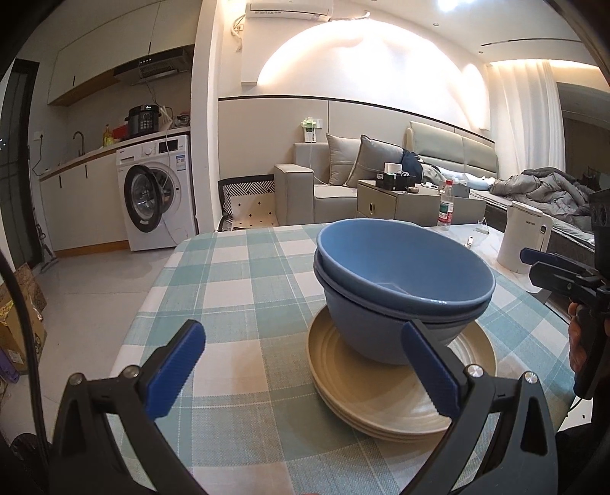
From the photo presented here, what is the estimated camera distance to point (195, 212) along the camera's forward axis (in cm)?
158.2

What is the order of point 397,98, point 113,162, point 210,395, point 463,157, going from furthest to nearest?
1. point 463,157
2. point 397,98
3. point 113,162
4. point 210,395

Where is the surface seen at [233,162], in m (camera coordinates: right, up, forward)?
(-0.634, 0.832, 1.963)

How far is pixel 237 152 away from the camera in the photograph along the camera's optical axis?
1.931 m

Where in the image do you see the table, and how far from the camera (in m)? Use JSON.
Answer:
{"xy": [236, 267], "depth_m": 0.421}

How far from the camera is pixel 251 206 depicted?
7.056ft

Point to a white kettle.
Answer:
(524, 244)

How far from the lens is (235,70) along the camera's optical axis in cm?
160.5

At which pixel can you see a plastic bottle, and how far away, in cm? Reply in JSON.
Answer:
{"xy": [445, 206], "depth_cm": 87.1}

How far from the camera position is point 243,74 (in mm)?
1596

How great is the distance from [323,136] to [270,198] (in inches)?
31.00

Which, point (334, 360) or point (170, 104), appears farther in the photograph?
point (170, 104)

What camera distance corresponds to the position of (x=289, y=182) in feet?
4.576

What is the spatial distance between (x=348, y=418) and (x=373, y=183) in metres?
1.192

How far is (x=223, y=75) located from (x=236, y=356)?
7.610 feet

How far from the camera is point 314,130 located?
194.2cm

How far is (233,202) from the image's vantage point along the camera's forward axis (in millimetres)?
2092

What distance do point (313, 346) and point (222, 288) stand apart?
209mm

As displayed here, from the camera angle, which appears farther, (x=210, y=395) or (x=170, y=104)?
(x=170, y=104)

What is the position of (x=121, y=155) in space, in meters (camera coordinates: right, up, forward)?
(-1.324, 0.711, 1.202)
